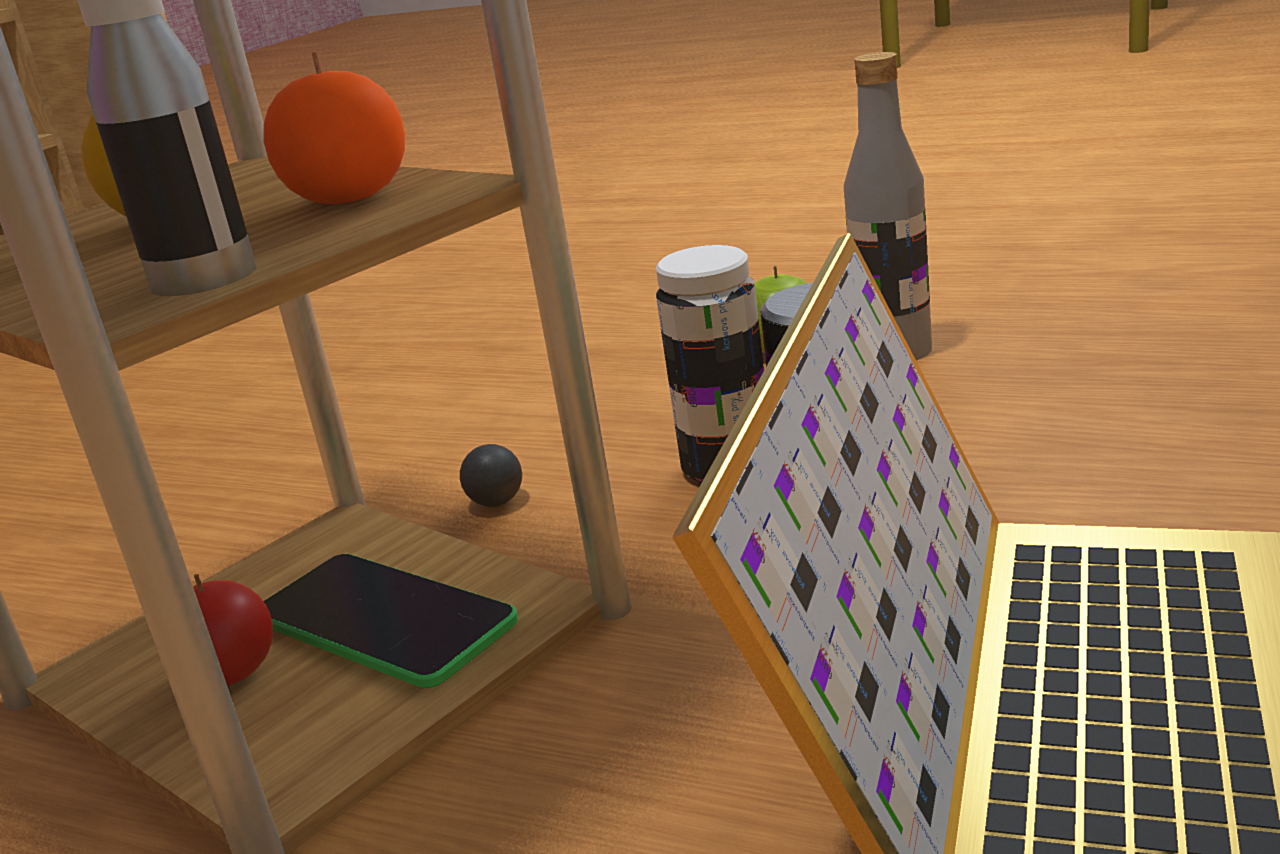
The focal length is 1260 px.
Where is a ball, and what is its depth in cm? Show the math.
Pixel: (490, 475)
Edge pixels: (469, 497), (512, 453)
Size in pixels = sqrt((512 - 469)^2 + (497 - 453)^2) = 62 px
Physical size: about 4.1 cm
Distance from the camera = focal length * physical size / size in pixels = 1260 * 4.1 / 62 = 83.3 cm
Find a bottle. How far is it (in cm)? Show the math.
Pixel: (164, 150)
Edge pixels: (107, 156), (216, 124)
Size in pixels = sqrt((216 - 107)^2 + (156 - 124)^2) = 114 px
Physical size: about 4.4 cm
Distance from the camera = focal length * physical size / size in pixels = 1260 * 4.4 / 114 = 48.6 cm
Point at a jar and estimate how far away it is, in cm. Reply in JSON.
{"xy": [708, 347], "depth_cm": 79.7}
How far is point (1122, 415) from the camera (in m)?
0.855
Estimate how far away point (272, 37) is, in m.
3.822
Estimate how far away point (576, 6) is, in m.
3.568
